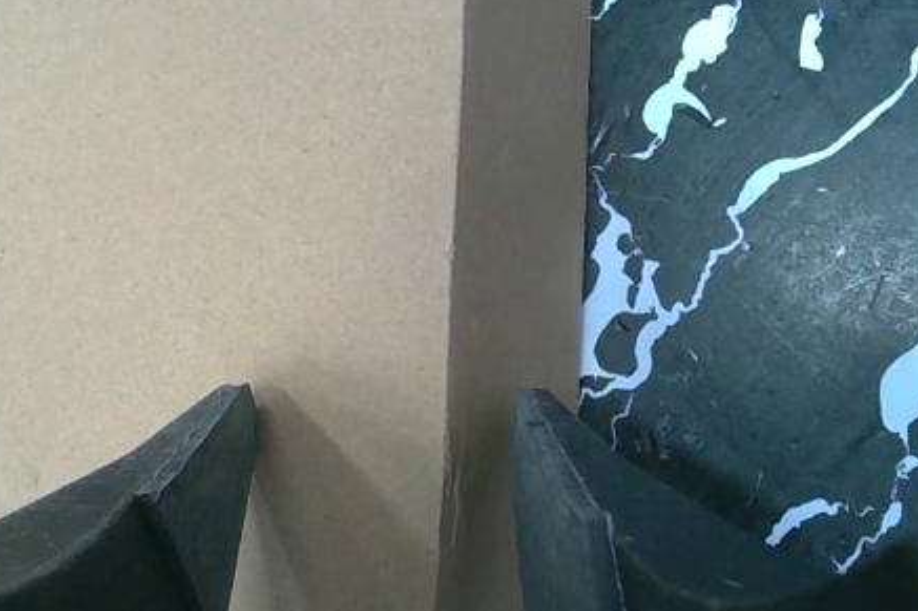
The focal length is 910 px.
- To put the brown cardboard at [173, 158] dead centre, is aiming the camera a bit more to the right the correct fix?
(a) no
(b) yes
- a
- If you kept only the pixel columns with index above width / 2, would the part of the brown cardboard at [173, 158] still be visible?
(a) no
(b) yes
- a
